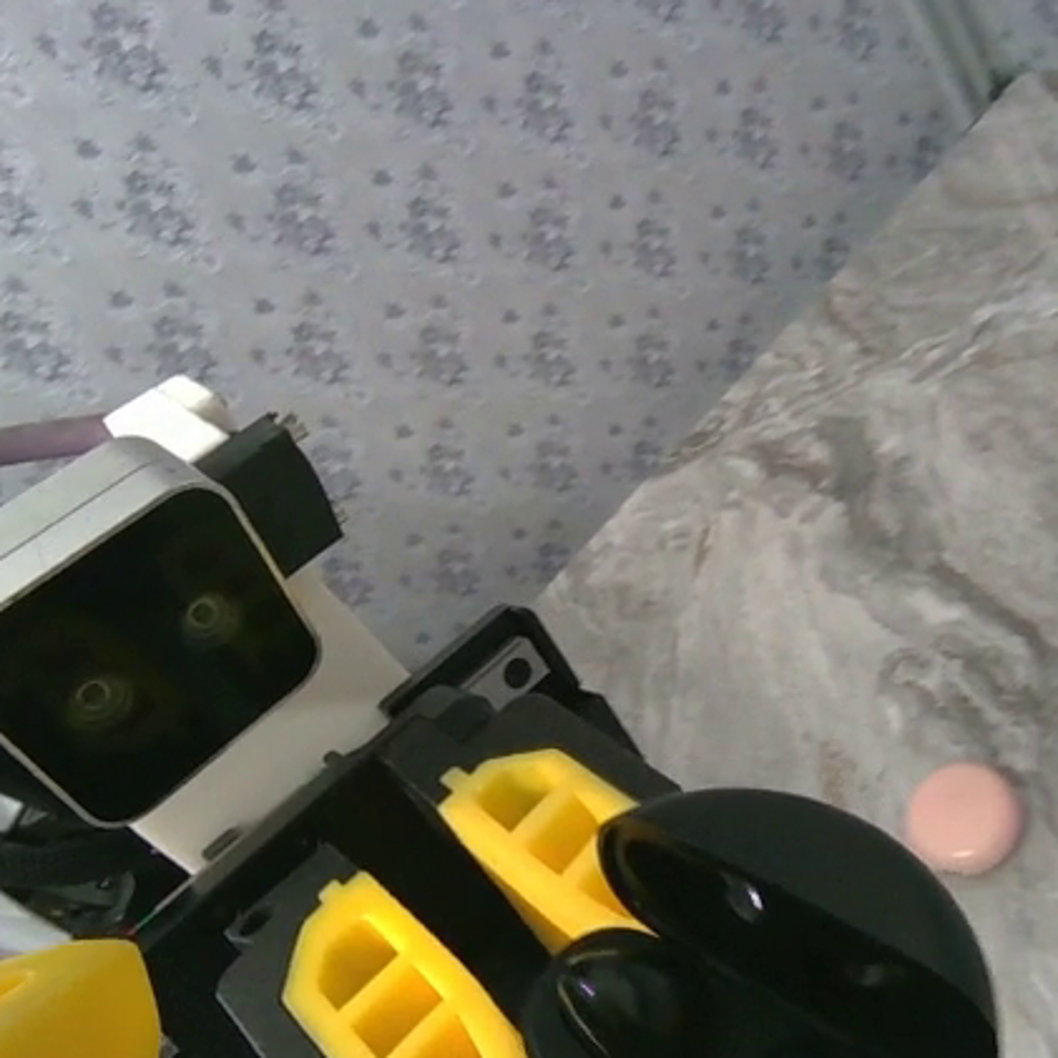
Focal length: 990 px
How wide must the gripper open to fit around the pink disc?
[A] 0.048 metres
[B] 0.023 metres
[A] 0.048 metres

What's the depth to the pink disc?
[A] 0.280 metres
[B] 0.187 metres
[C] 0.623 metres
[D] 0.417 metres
[D] 0.417 metres

